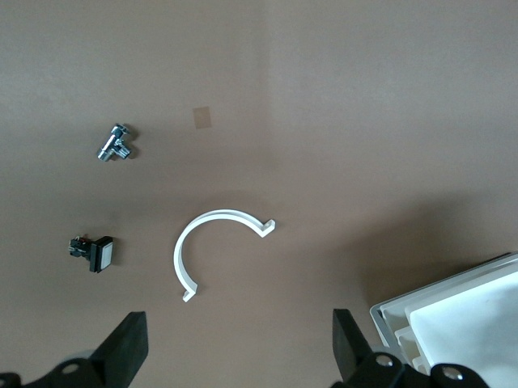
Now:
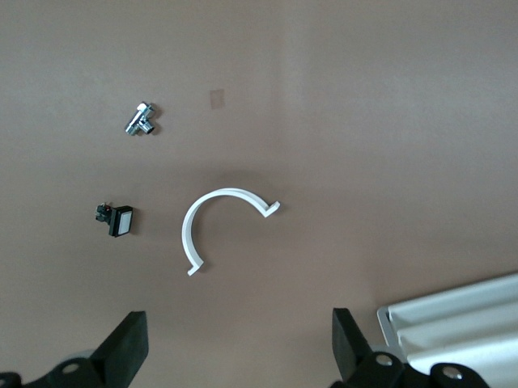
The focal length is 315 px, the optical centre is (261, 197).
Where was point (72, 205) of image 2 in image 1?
[38, 242]
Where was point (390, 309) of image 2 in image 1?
[382, 307]
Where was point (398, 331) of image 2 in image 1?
[396, 331]
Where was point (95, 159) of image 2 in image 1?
[62, 189]
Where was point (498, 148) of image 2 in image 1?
[475, 155]
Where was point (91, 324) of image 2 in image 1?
hidden
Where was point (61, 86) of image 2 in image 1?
[6, 106]
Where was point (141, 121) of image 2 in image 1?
[116, 146]
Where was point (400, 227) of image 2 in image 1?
[390, 233]
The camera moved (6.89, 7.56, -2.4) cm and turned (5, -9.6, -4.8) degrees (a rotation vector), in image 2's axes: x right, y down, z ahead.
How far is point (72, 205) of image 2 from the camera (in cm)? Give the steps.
In image 1: (38, 242)
Lens distortion: small
With the camera's turn undone = (38, 242) rotated by (-5, 9.6, 4.8) degrees = (103, 249)
Parallax in y = 249 − 205 = 44 px
Pixels from centre = 249 − 197 = 52 px
Depth = (focal length × move down − pixels from centre × move ahead) ÷ parallax = (315 × 7.56 − 52 × (-2.4)) ÷ 44 = (2381.4 − (-124.8)) ÷ 44 = 2506.2 ÷ 44 = 57.0 cm
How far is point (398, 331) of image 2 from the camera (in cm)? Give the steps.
In image 1: (396, 331)
Lens distortion: small
With the camera's turn undone = (396, 331) rotated by (-5, 9.6, 4.8) degrees = (457, 394)
Parallax in y = 394 − 331 = 63 px
Pixels from centre = 394 − 197 = 197 px
Depth = (focal length × move down − pixels from centre × move ahead) ÷ parallax = (315 × 7.56 − 197 × (-2.4)) ÷ 63 = (2381.4 − (-472.8)) ÷ 63 = 2854.2 ÷ 63 = 45.3 cm
